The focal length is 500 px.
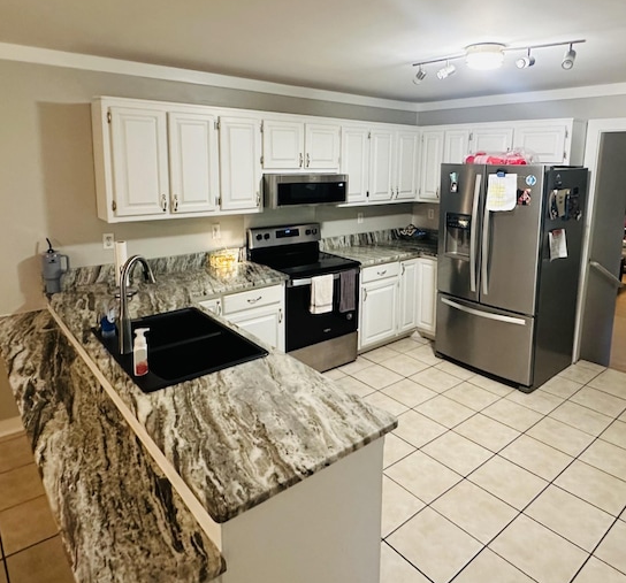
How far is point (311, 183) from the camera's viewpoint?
13.5ft

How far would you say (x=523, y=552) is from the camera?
2.28 meters

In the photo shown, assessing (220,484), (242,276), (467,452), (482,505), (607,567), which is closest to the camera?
(220,484)

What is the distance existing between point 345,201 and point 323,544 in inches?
132

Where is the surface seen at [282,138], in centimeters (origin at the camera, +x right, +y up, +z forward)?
(-24, 118, 391)

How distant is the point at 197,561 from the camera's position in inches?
47.0

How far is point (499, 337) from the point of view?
13.2 feet

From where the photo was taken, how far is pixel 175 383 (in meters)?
1.87

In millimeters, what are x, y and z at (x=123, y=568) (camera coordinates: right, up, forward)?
(-446, -653, 1142)

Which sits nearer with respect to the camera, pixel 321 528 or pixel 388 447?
pixel 321 528

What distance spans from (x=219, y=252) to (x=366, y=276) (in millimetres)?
1310

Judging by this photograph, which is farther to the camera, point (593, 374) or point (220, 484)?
point (593, 374)

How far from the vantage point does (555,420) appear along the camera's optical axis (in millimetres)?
3505

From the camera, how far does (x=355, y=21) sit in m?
2.34

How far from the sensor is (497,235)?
387 centimetres

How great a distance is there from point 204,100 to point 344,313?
1.98 meters

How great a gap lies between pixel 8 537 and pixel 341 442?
1912 millimetres

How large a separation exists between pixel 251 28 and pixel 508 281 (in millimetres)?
2592

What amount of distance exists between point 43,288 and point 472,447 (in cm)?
295

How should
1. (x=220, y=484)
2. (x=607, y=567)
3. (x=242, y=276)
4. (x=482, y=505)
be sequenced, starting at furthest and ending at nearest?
(x=242, y=276) → (x=482, y=505) → (x=607, y=567) → (x=220, y=484)

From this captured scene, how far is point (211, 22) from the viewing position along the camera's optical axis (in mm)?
2386

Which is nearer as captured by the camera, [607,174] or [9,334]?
[9,334]

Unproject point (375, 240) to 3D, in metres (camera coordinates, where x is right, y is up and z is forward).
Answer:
(0.66, 0.53, 5.27)
